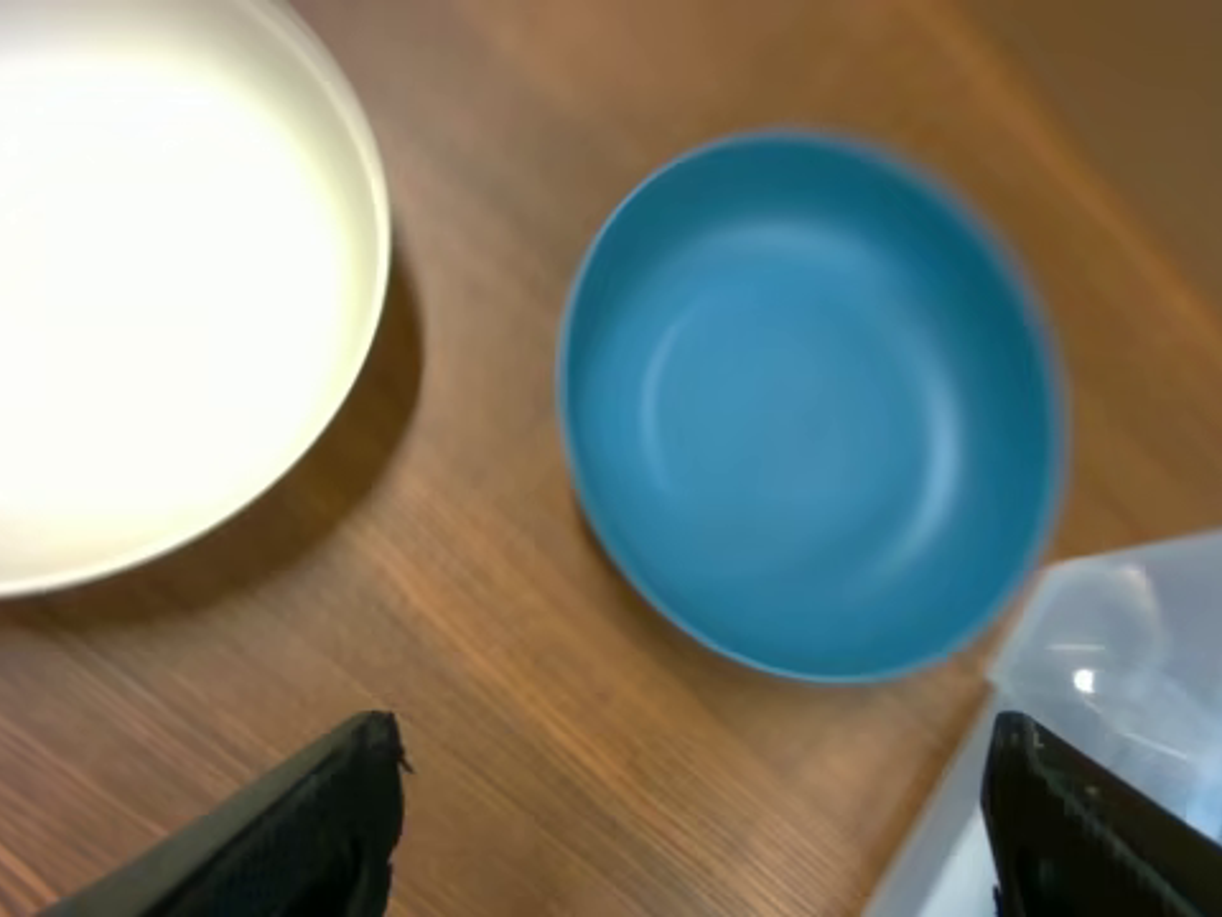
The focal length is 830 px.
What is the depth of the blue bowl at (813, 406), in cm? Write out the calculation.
True size: about 21.2 cm
Edge pixels: (810, 136), (810, 678)
Size in pixels = 678 - 136 = 542 px
Depth = focal length * true size / size in pixels = 830 * 21.2 / 542 = 32.5 cm
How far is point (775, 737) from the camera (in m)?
0.32
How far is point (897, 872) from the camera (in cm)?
32.7
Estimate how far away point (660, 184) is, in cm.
31.1
